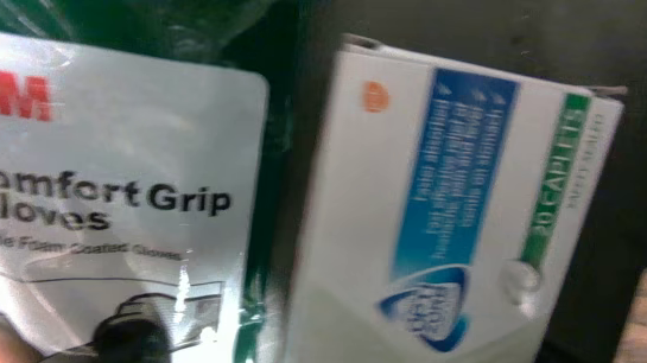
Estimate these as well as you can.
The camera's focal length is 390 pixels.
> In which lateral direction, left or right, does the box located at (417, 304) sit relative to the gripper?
Right
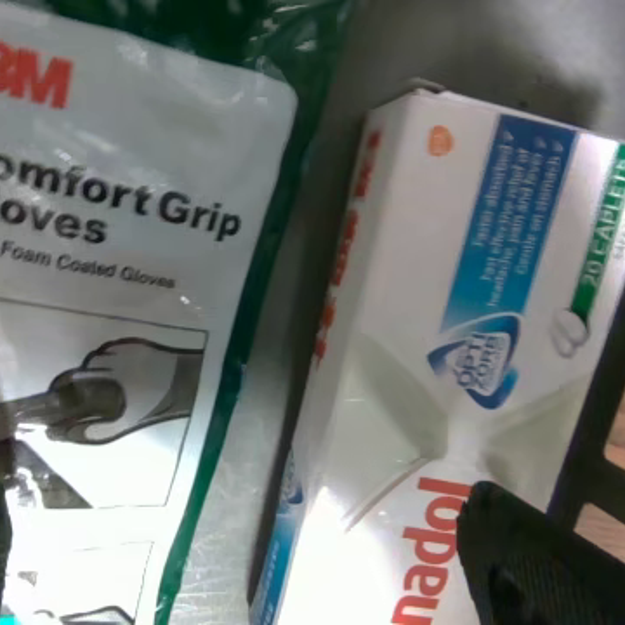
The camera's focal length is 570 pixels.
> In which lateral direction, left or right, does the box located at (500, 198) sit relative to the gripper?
Right
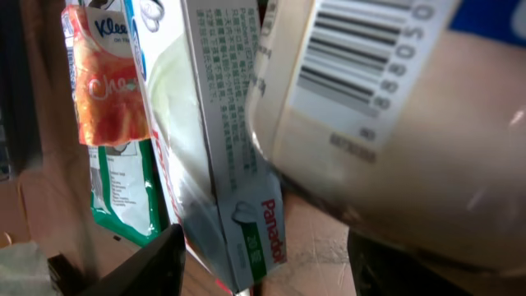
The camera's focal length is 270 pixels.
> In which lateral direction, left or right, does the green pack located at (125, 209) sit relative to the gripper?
Left
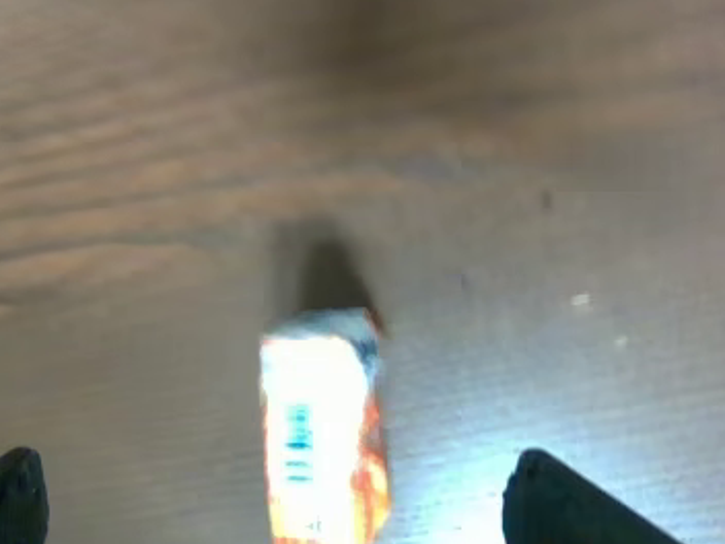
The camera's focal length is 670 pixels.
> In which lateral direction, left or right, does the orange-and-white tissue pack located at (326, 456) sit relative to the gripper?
Right
